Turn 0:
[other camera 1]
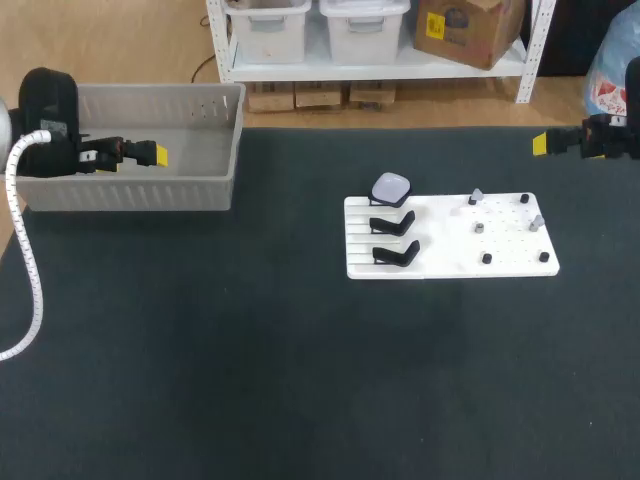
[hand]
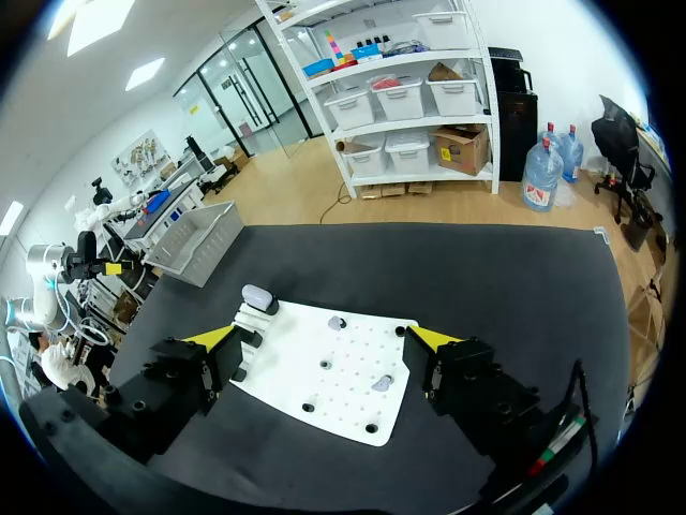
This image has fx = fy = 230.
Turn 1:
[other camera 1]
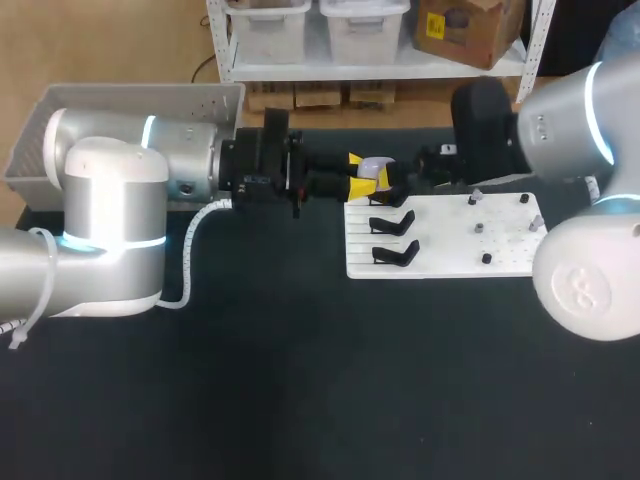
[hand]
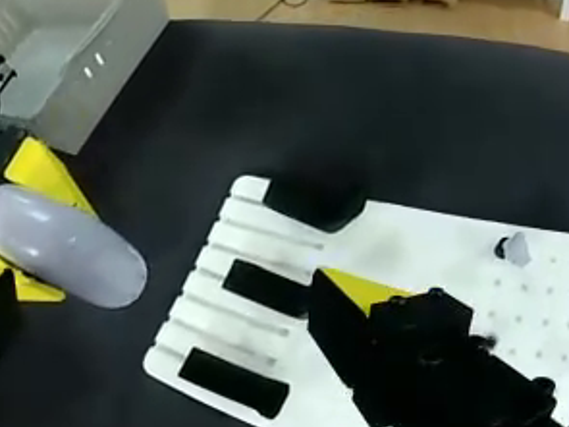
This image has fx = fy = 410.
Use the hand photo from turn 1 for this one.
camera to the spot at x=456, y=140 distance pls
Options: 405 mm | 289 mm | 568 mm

289 mm

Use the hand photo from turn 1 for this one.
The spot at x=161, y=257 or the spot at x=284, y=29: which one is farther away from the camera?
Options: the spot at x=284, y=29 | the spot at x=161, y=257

the spot at x=284, y=29

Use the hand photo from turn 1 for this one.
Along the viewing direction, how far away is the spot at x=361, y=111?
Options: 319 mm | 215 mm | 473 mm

319 mm

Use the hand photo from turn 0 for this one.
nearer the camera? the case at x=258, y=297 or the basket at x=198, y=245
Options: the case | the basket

the case

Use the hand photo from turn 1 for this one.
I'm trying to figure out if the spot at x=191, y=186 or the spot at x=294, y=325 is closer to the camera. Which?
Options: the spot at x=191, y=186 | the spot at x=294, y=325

the spot at x=294, y=325

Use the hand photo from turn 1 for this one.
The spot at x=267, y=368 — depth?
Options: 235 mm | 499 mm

235 mm

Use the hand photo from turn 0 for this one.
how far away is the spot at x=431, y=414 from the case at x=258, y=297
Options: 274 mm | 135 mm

274 mm

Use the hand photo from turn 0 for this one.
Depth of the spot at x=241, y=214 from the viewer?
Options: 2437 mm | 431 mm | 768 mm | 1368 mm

2437 mm

